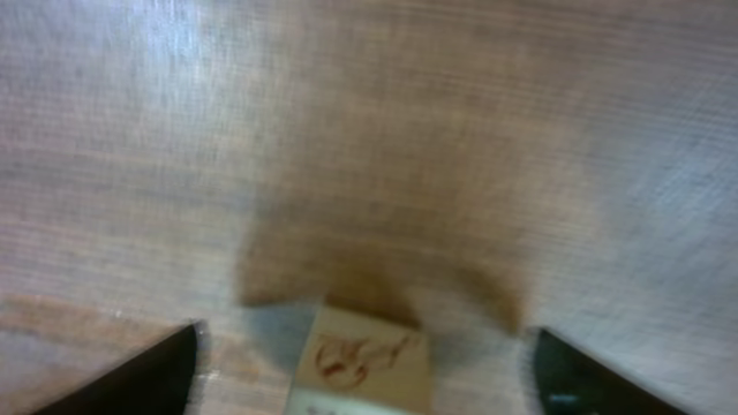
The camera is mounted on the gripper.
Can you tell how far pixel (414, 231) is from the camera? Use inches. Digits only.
4
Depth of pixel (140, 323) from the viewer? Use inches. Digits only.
5
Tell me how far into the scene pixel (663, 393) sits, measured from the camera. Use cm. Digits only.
10
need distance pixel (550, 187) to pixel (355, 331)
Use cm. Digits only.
6
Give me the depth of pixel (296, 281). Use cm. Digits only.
10
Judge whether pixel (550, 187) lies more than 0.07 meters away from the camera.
yes
